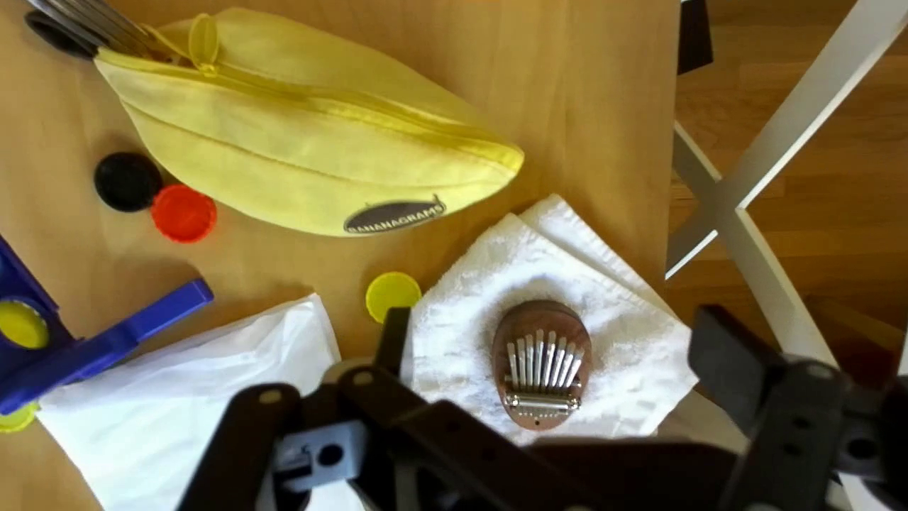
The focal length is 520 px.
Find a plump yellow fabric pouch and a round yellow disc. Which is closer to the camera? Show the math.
Plump yellow fabric pouch: at (312, 134), depth: about 23.4 cm
Round yellow disc: at (391, 297), depth: about 29.6 cm
Depths: 23.4 < 29.6
Answer: plump yellow fabric pouch
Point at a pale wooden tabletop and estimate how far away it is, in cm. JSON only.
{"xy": [595, 93], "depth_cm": 28.2}
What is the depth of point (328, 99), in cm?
23.2
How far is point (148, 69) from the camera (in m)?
0.24
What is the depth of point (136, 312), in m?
0.28
